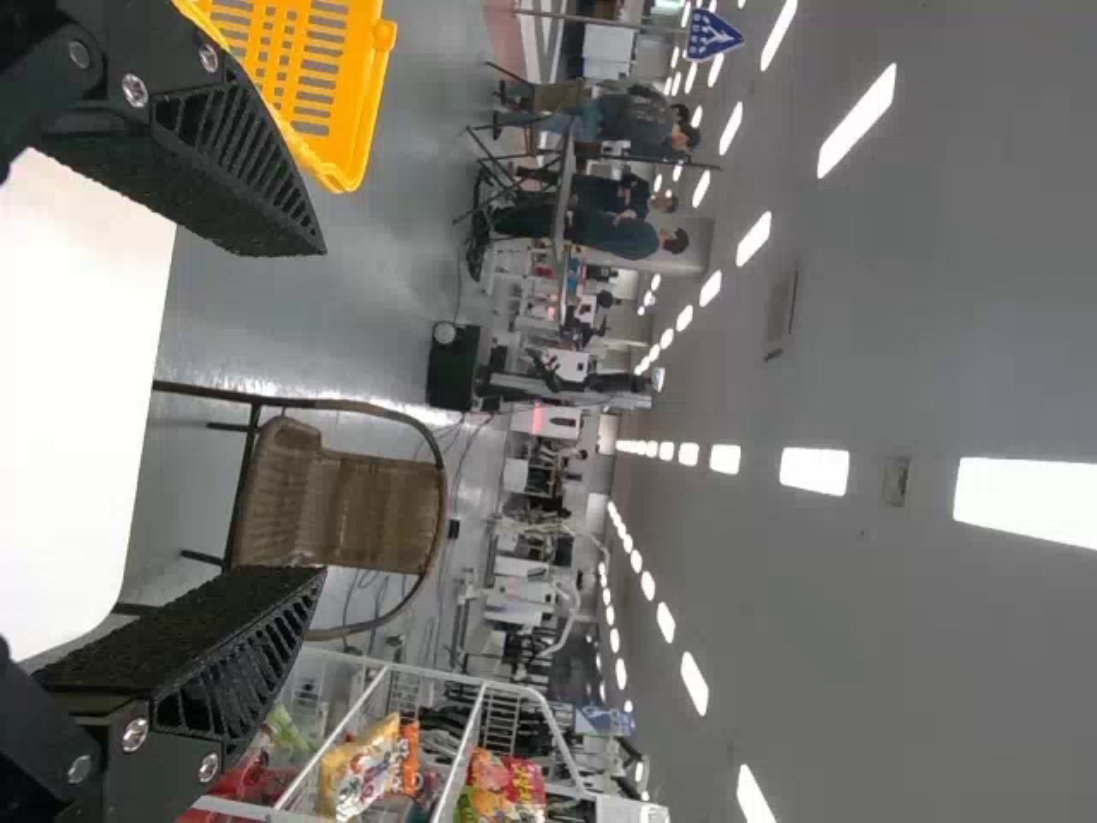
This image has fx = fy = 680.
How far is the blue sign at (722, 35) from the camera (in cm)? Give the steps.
Physical size ≈ 43.5 cm
Edges: (689, 35), (741, 35)
Size in the image = 741 - 689 = 52 px
Depth = focal length × physical size / size in the image = 680 × 43.5 / 52 = 568.8 cm
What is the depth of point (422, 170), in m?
3.88
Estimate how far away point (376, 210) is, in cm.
319.8
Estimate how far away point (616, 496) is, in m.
9.98
